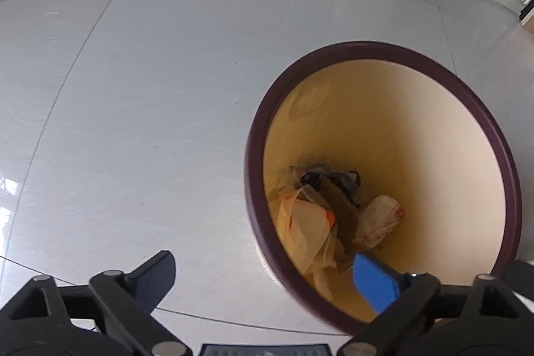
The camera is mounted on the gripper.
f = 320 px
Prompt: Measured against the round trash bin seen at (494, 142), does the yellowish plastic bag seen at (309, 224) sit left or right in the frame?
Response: left

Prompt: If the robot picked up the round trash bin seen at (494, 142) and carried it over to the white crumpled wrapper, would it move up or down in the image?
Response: down

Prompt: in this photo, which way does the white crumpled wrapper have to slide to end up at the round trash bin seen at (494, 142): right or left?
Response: right

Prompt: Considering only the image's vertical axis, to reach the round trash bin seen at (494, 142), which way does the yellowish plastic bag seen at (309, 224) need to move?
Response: up

